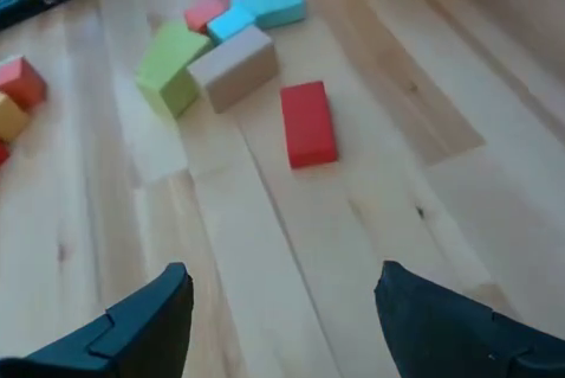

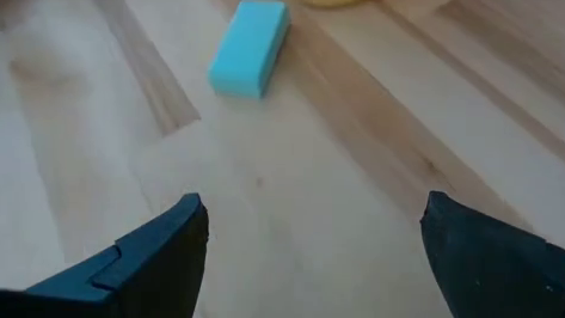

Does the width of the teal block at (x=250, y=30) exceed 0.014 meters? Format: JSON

{"answer": true}

